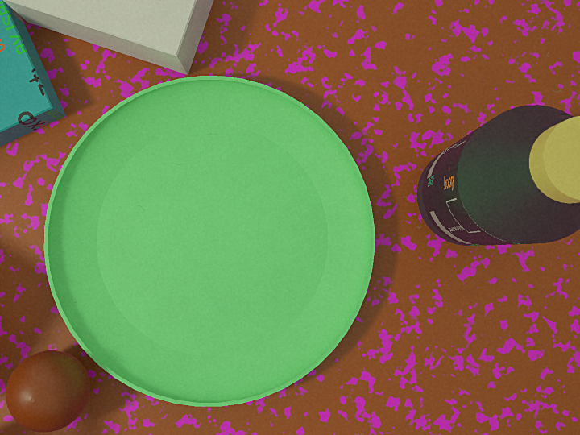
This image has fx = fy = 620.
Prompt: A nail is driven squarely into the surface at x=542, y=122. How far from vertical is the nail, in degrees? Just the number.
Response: 61

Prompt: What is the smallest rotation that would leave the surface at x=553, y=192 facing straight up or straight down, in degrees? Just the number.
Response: 89

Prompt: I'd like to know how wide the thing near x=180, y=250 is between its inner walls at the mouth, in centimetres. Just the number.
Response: 18.1

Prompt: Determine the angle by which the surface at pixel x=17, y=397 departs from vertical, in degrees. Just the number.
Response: 65

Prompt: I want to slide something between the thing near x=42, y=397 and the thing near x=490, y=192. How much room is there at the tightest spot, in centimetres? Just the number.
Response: 20.8

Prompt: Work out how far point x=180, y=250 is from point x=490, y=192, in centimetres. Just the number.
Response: 18.3

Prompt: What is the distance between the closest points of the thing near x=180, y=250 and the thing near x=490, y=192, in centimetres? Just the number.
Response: 2.9

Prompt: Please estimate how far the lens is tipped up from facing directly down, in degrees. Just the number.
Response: 3

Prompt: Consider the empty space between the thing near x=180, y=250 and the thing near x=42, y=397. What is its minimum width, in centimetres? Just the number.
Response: 0.6

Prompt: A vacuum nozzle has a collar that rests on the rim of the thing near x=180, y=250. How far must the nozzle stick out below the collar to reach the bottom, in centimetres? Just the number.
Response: 1.3

